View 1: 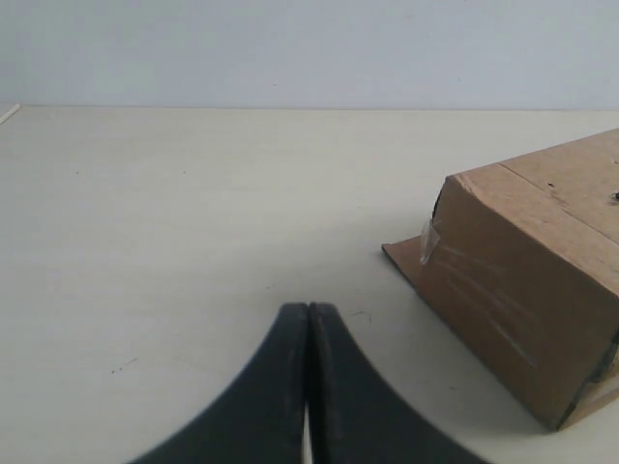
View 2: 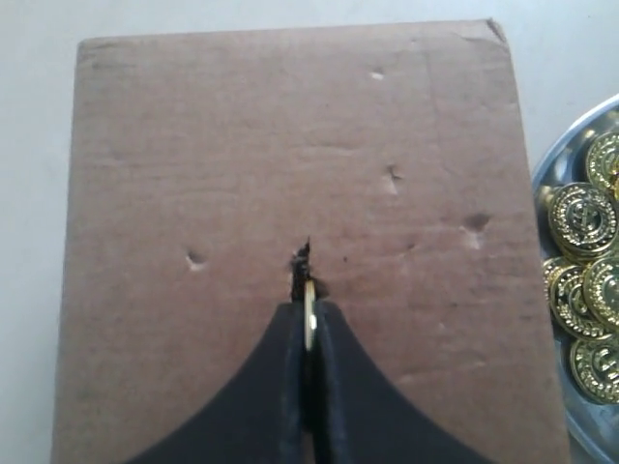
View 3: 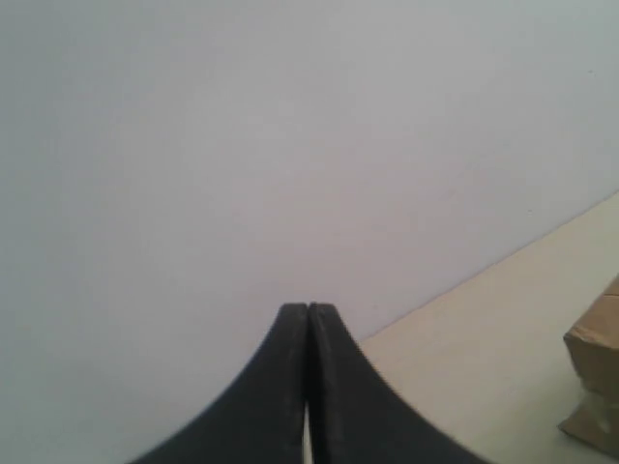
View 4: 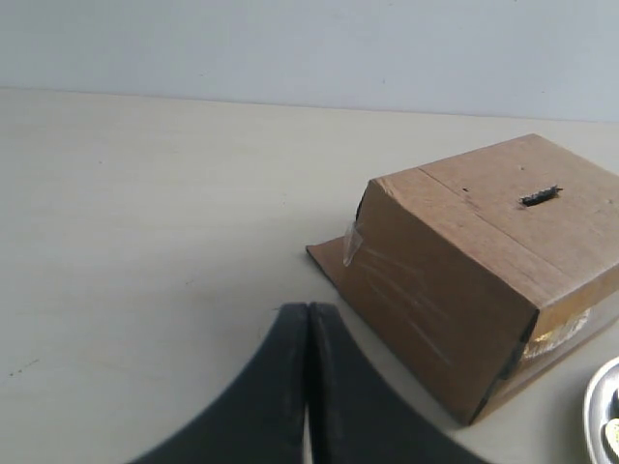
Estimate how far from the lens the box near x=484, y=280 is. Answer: The z-distance from the camera to the box near x=484, y=280 is 10.3 in.
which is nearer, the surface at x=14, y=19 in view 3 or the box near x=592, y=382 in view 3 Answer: Measured from the camera, the closer of the surface at x=14, y=19 in view 3 and the box near x=592, y=382 in view 3 is the box near x=592, y=382 in view 3.
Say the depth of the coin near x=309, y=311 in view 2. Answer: The distance between the camera and the coin near x=309, y=311 in view 2 comes out to 4.3 in.
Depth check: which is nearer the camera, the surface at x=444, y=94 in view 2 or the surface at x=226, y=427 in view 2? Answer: Of the surface at x=444, y=94 in view 2 and the surface at x=226, y=427 in view 2, nearest the camera position is the surface at x=226, y=427 in view 2.
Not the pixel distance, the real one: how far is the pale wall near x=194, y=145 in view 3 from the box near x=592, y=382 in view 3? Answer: The pale wall near x=194, y=145 in view 3 and the box near x=592, y=382 in view 3 sit about 19.9 in from each other.
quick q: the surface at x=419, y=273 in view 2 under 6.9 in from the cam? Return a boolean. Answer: true
